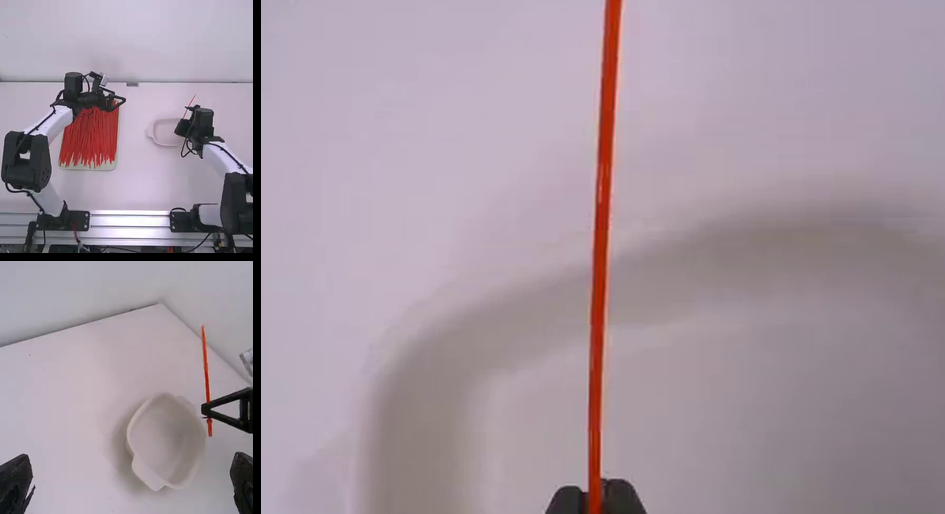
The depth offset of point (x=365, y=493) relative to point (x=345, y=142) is -10 cm.
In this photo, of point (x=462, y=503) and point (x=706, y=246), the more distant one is point (x=462, y=503).
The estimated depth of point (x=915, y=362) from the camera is 18 cm.
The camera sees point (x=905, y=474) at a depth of 17 cm.
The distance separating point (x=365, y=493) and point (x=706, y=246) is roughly 13 cm.
